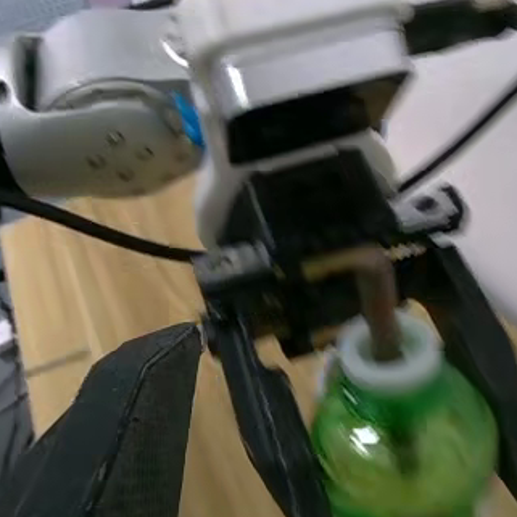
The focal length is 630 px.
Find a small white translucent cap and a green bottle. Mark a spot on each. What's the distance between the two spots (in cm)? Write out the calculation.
Small white translucent cap: pixel (397, 377), depth ~ 14.2 cm
Green bottle: pixel (429, 454), depth ~ 14.0 cm
Gap across the image ~ 1.9 cm
Depth gap = 14.2 - 14.0 = 0.2 cm
Straight-line distance = sqrt(gap across the image**2 + depth gap**2) = sqrt(1.9**2 + 0.2**2) = 1.9 cm
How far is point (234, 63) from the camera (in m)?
0.127
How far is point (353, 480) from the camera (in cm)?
14.2
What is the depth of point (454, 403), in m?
0.146
